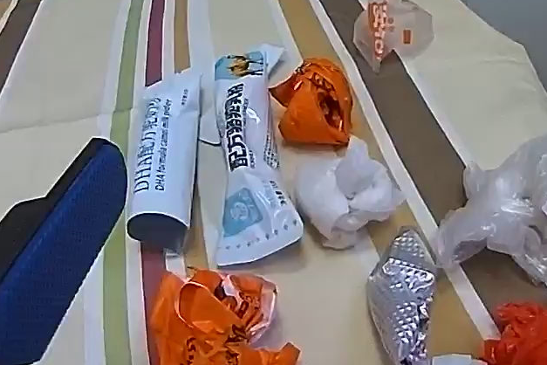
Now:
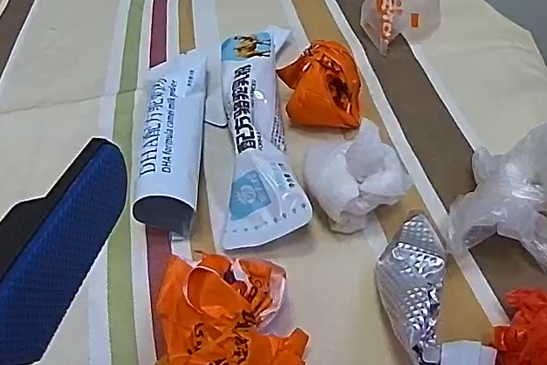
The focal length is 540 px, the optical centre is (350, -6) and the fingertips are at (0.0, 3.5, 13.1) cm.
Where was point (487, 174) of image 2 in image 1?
[477, 189]
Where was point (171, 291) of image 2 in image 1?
[164, 306]
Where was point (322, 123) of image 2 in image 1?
[314, 141]
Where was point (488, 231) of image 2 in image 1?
[478, 246]
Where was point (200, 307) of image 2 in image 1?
[192, 322]
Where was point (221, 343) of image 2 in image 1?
[212, 357]
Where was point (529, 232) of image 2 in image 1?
[518, 246]
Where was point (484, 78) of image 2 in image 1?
[477, 93]
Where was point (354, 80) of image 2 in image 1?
[346, 98]
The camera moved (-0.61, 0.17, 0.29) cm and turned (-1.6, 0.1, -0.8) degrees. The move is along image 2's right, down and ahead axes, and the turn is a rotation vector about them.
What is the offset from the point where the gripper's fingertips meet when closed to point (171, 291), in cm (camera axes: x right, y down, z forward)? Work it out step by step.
Same point in image 1: (164, 306)
Lens distortion: too large to triangulate
Depth ≈ 18.0 cm
Right of the camera ≈ -7.0 cm
Down from the camera ≈ 11.6 cm
Offset = (right, down, depth) − fingertips = (-7.0, 11.6, 18.0) − (0.0, 3.5, 13.1) = (-7.0, 8.1, 4.9) cm
Between the fingers? no
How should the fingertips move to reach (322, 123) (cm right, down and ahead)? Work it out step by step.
Same point in image 1: (314, 141)
Lens distortion: small
With the camera's turn undone = (314, 141) rotated by (1.6, -0.1, 0.8) degrees = (311, 124)
Parallax in x = 311 − 322 = -11 px
Pixels from centre = 311 − 350 = -39 px
Depth = (focal length × move right − pixels from centre × move ahead) / parallax = (540 × (-0.61) − (-39) × 0.29) / (-11) = (-329.4 − (-11.31)) / (-11) = -318.09 / (-11) = 28.9 cm
Right of the camera ≈ -1.5 cm
Down from the camera ≈ 7.1 cm
Offset = (right, down, depth) − fingertips = (-1.5, 7.1, 28.9) − (0.0, 3.5, 13.1) = (-1.5, 3.6, 15.8) cm
Between the fingers? no
